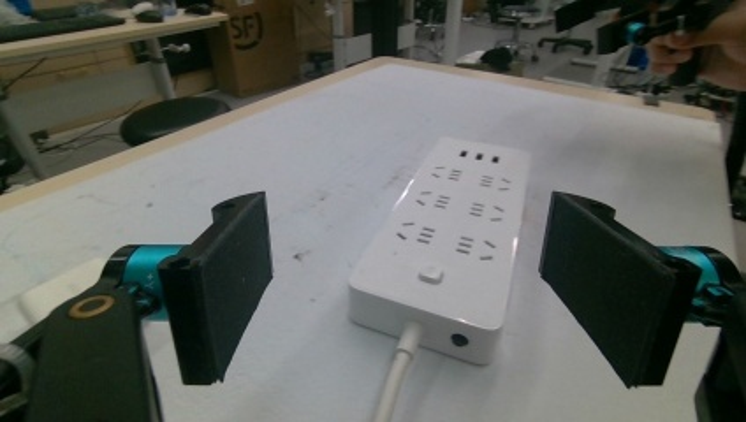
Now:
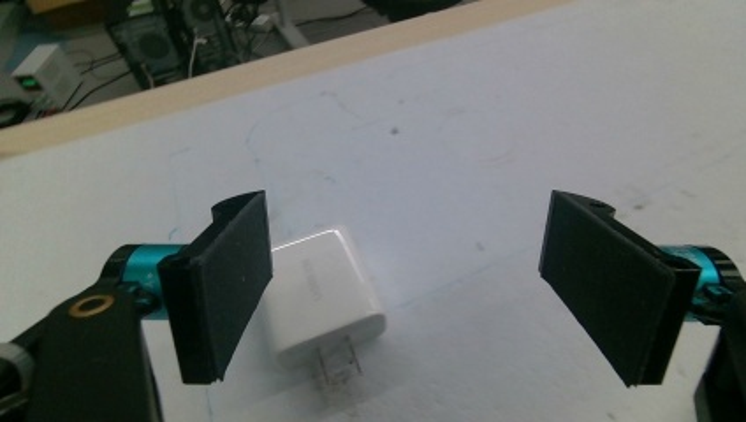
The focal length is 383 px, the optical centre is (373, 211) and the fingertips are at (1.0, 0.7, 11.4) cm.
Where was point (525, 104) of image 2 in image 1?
[248, 167]
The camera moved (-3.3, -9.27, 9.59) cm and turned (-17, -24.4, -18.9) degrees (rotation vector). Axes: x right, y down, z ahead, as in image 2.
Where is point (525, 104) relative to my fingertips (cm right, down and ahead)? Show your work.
In image 1: (248, 167)
Lens distortion: small
With the camera's turn undone = (248, 167) rotated by (17, 24.4, 18.9) degrees = (452, 35)
Parallax in x = 452 - 525 = -73 px
Pixels from centre = 452 - 373 = 79 px
Depth = (focal length * move right - pixels from centre * move ahead) / parallax = (383 * (-3.3) - 79 * 9.59) / (-73) = (-1263.9 - 757.61) / (-73) = -2021.51 / (-73) = 27.7 cm
Right of the camera = (x - centre x) * depth / focal length = (525 - 373) * 27.7 / 383 = 11.0 cm
Down from the camera = (y - centre y) * depth / focal length = (104 - 211) * 27.7 / 383 = -7.7 cm
From the fingertips = (right, down, depth) - fingertips = (11.0, -7.7, 27.7) - (1.0, 0.7, 11.4) = (10.0, -8.4, 16.3) cm
If I closed now, would that point be between the fingertips? no
